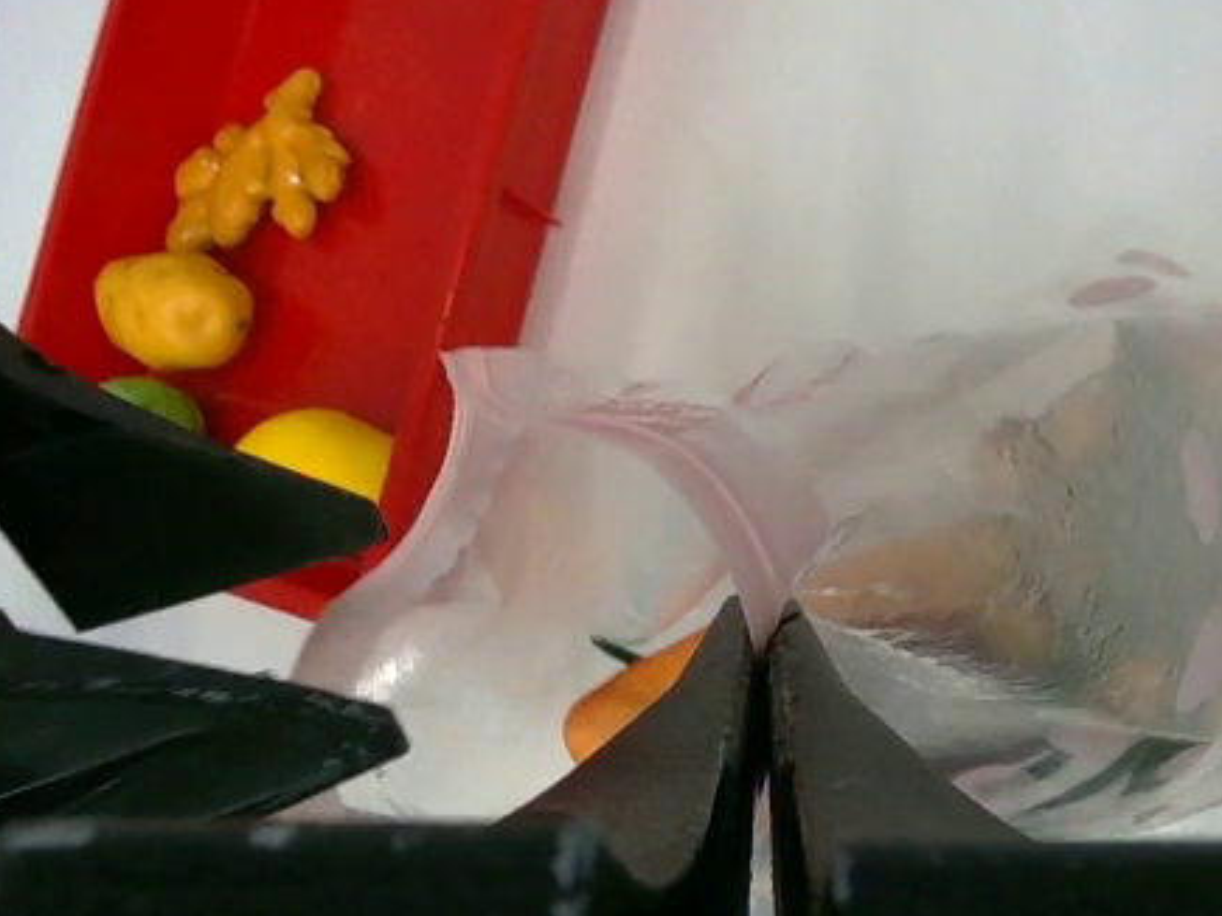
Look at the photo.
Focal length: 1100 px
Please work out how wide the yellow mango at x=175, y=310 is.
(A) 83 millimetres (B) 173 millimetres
A

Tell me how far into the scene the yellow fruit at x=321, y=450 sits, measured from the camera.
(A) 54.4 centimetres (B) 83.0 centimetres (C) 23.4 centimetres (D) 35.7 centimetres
A

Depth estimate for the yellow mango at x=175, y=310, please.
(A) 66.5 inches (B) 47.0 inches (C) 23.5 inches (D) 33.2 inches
C

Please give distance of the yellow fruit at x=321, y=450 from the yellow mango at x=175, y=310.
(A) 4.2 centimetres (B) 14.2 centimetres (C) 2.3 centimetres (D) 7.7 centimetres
B

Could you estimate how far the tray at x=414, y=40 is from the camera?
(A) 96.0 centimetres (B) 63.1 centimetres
B

